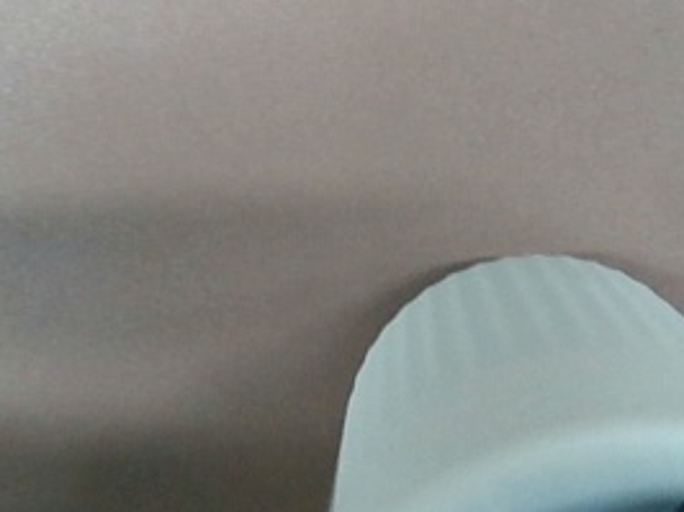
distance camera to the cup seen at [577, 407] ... 13.7 centimetres
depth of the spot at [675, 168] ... 19.6 centimetres
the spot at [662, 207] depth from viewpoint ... 19.7 centimetres
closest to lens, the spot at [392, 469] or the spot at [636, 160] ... the spot at [392, 469]
